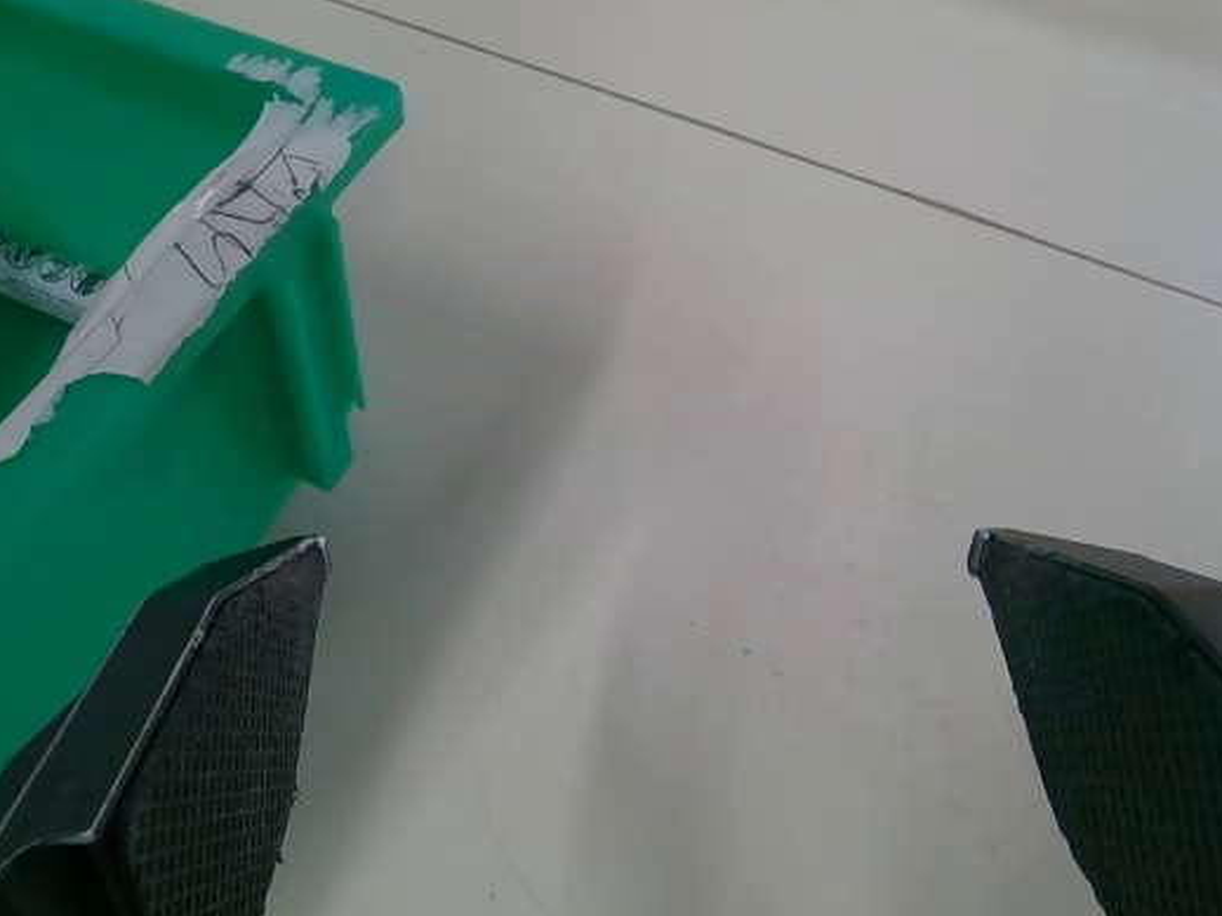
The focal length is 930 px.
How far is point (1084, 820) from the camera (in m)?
0.08
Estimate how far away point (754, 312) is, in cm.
22.4
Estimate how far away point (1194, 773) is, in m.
0.07
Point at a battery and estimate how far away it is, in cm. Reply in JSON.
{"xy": [29, 271], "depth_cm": 19.8}
